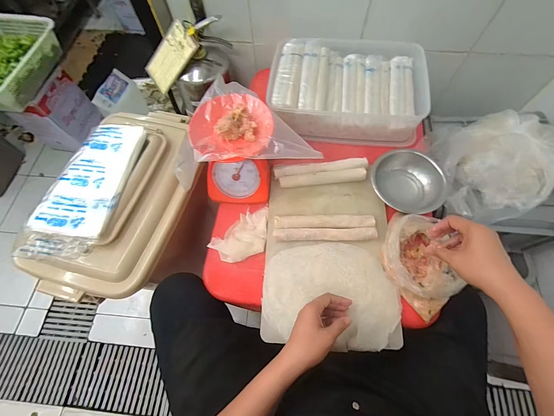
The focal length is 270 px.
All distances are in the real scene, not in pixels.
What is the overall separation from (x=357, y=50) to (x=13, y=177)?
1743 millimetres

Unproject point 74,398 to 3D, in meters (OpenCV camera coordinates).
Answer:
(-0.755, 0.710, 0.995)

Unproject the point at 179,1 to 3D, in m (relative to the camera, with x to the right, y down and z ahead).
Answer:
(-0.256, -0.544, 0.700)

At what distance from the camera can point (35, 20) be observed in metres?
1.057

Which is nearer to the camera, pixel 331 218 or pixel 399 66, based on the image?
pixel 331 218

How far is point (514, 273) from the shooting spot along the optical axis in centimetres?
35.7

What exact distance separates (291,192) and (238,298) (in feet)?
0.859

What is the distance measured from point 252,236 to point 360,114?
0.391 m

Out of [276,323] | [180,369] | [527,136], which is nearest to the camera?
[180,369]

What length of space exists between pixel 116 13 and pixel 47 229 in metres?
1.787

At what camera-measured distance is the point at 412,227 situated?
51.6 centimetres

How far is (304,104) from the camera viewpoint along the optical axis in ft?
2.080

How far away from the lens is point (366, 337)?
48.7 centimetres

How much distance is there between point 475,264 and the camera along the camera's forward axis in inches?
15.31

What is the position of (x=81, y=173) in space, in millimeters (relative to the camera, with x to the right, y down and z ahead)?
(-421, -74, 574)

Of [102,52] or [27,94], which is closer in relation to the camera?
[27,94]

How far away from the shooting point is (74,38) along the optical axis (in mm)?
1776

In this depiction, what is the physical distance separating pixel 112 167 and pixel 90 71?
1554mm

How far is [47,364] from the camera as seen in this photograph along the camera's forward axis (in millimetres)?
1033

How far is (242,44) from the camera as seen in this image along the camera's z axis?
30.98 inches

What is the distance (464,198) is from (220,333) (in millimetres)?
617

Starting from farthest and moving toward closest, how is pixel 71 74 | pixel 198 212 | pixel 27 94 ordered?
pixel 71 74 → pixel 27 94 → pixel 198 212
